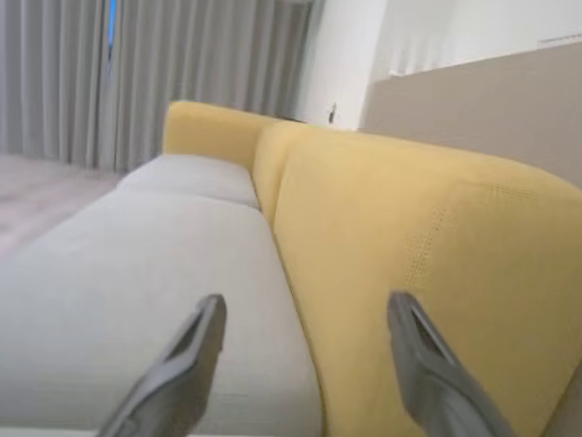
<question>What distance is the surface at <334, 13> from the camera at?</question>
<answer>Approx. 2.59 m.</answer>
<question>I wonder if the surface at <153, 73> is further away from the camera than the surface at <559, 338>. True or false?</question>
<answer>True.</answer>
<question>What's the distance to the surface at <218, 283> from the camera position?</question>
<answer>Approx. 0.74 m.</answer>
